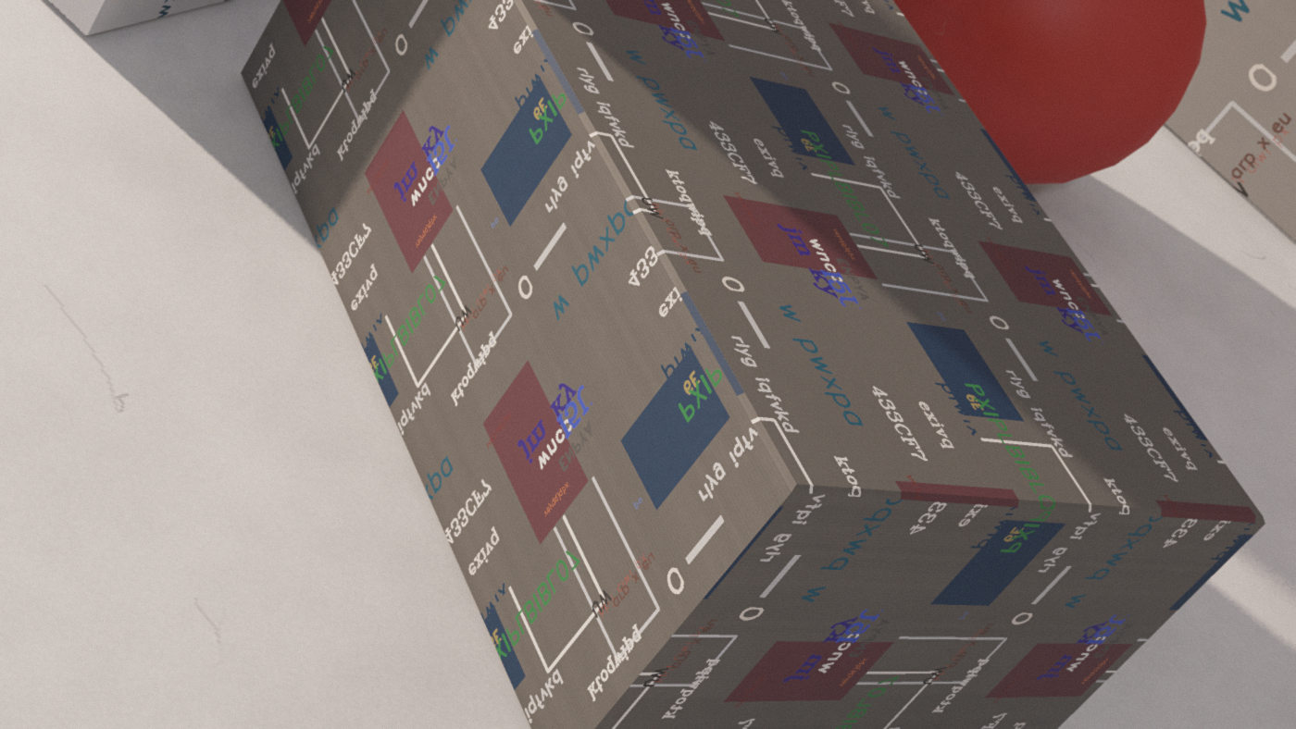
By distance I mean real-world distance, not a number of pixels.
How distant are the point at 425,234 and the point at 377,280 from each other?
0.015 m

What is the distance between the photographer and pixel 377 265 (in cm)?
37.1

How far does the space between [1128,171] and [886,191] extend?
0.266 metres

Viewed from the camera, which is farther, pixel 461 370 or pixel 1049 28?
pixel 1049 28

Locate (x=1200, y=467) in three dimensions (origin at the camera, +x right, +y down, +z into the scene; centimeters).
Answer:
(8.8, 1.6, 35.7)

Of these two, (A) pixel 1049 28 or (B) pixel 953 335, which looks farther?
(A) pixel 1049 28

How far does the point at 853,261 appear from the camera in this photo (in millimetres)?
344

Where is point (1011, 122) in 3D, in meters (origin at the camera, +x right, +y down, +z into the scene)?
(0.084, -0.056, 0.518)

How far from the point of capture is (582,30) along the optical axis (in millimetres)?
351

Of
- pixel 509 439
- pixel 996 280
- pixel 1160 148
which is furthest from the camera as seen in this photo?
pixel 1160 148

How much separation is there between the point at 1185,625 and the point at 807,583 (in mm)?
169

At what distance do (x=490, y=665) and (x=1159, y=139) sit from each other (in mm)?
373

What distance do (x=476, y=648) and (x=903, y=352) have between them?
0.078 m

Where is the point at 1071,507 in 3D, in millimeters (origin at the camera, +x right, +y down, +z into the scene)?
(62, 21, 326)

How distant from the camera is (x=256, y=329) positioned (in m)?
0.362

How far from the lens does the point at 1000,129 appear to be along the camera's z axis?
52.1 centimetres

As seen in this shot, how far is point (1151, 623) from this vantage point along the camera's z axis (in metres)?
0.368

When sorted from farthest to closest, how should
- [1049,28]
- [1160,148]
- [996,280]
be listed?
[1160,148]
[1049,28]
[996,280]

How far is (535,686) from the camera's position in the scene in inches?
12.92

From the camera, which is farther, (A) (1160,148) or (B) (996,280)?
(A) (1160,148)

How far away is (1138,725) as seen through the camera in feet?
1.370

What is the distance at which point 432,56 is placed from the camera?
0.363 meters

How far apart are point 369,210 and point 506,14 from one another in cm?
4.6
